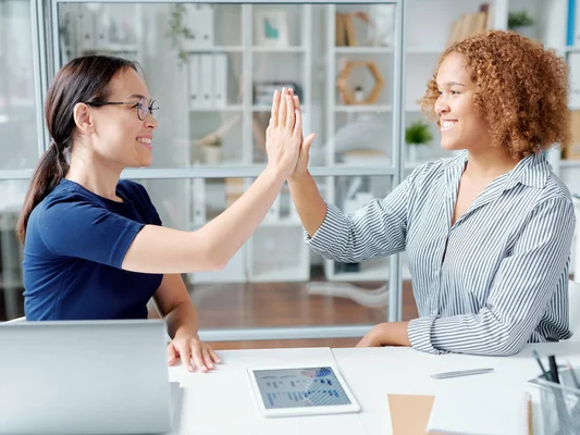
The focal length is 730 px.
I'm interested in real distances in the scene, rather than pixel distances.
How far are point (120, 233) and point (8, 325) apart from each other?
1.31 feet

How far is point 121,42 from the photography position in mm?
3077

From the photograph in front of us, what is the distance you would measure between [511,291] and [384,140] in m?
1.67

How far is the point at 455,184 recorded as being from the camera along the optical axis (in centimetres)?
193

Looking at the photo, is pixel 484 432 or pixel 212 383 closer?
pixel 484 432

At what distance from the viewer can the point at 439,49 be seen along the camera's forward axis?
4879mm

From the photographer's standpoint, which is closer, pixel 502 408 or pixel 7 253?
pixel 502 408

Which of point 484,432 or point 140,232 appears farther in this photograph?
point 140,232

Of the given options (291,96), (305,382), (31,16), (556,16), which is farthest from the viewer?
(556,16)

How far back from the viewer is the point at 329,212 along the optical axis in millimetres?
1993

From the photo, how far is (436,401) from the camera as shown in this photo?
4.15ft

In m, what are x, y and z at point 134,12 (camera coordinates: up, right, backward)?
(0.86, -0.65, -3.05)

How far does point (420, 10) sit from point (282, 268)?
263 centimetres

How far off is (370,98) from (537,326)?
5.46 ft

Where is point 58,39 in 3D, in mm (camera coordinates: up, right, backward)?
(718, -935, -2921)

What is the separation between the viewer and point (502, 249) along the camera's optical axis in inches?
67.1

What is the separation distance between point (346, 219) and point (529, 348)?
621 millimetres

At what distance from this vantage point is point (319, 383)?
1.41 meters

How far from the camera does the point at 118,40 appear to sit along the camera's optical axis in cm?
307

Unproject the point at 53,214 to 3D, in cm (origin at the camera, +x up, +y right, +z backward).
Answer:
(1, -50, -154)

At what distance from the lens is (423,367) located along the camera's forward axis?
152 centimetres

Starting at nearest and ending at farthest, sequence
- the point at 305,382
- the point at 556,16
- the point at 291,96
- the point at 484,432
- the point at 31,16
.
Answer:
the point at 484,432, the point at 305,382, the point at 291,96, the point at 31,16, the point at 556,16

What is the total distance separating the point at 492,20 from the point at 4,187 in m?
3.29
